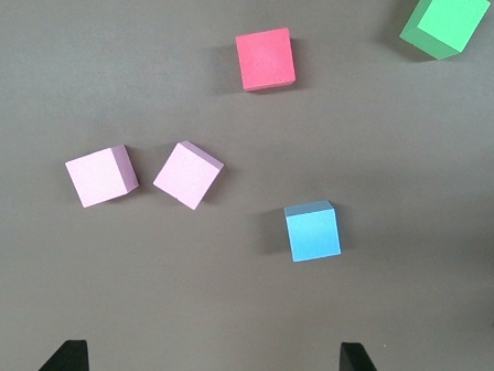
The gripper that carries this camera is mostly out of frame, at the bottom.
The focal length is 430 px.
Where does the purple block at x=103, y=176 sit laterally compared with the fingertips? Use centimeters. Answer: left: 15.9
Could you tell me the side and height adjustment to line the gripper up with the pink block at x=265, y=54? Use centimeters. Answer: right: 3.8 and up: 20.7
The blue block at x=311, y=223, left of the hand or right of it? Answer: right
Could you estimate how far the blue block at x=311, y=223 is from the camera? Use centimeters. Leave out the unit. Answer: 52.9
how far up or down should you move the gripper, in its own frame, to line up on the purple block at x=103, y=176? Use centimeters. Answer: up: 6.7
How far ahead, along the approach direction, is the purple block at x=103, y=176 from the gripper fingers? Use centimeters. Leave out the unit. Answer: 36.6
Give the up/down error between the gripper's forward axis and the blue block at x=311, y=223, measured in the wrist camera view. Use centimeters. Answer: up: 0.8
